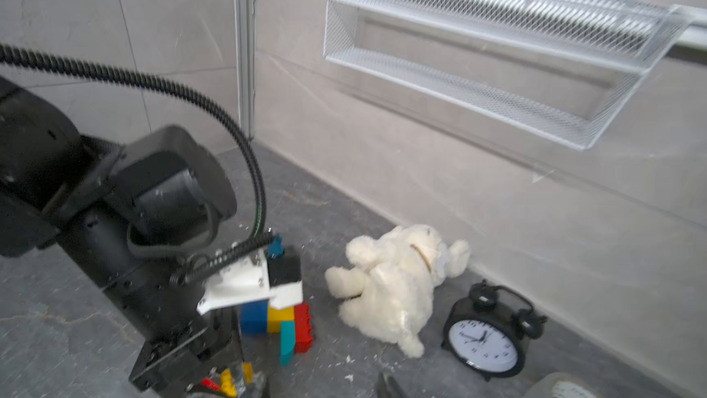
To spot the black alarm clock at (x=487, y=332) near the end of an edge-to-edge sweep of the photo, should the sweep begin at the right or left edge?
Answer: Left.
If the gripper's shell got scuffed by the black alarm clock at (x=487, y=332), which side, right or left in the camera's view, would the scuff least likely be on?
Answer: Left.
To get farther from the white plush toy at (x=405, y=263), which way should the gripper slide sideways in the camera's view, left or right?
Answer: Left.
